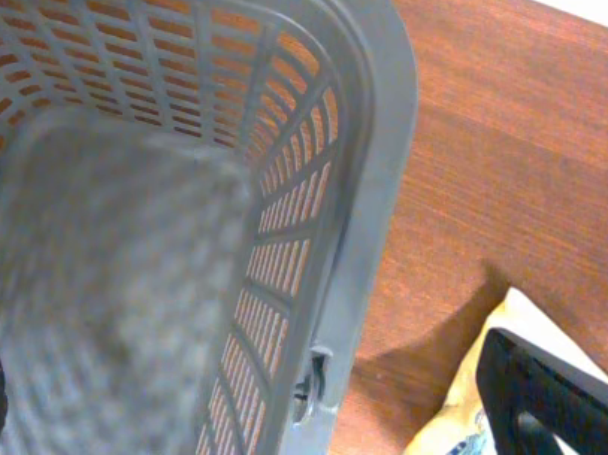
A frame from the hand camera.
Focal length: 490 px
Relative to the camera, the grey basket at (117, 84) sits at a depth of 35.6 cm.
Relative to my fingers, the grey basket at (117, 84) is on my left.
